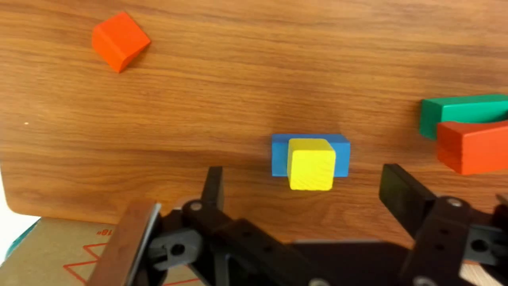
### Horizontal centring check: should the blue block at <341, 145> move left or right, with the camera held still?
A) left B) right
A

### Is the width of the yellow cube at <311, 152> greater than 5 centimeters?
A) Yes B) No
B

